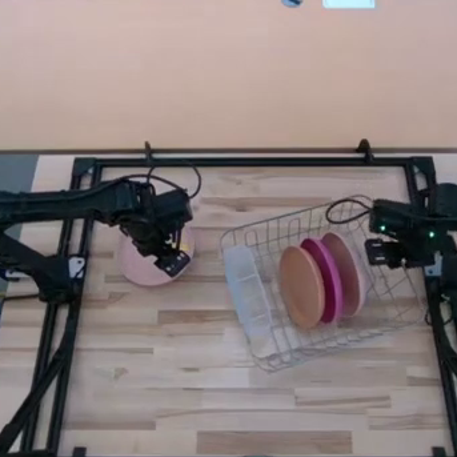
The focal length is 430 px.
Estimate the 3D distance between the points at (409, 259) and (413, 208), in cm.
12.8
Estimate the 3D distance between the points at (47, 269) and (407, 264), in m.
0.762
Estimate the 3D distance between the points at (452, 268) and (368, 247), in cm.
21.5
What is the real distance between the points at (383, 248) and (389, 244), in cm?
4.9
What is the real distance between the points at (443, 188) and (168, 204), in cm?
47.6
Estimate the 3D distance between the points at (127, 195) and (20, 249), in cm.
25.7
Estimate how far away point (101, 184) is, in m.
0.727
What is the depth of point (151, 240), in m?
0.842
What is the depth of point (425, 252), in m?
0.806
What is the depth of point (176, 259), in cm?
84.9
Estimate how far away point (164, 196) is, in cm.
78.2
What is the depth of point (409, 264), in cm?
90.9
